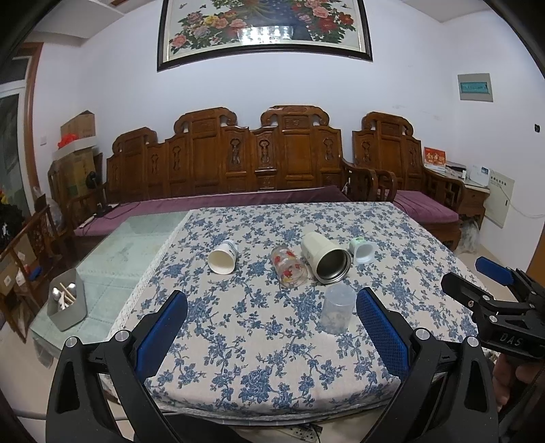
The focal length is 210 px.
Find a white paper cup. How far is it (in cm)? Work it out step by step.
Pixel: (223, 256)
Edges: (208, 254), (237, 259)
Span in pixels = sqrt((237 - 208)**2 + (259 - 254)**2) = 29 px
Physical span ~ 7.2 cm
Depth = focal length * physical span / span in pixels = 210 * 7.2 / 29 = 52.1 cm
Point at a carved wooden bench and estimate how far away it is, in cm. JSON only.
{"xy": [238, 164], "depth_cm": 150.1}
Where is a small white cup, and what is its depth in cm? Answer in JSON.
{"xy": [361, 250], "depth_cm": 51.3}
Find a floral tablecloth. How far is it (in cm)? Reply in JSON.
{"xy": [259, 341], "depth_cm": 33.9}
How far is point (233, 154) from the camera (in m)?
1.483
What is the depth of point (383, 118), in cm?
136.2
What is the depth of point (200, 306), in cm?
41.5
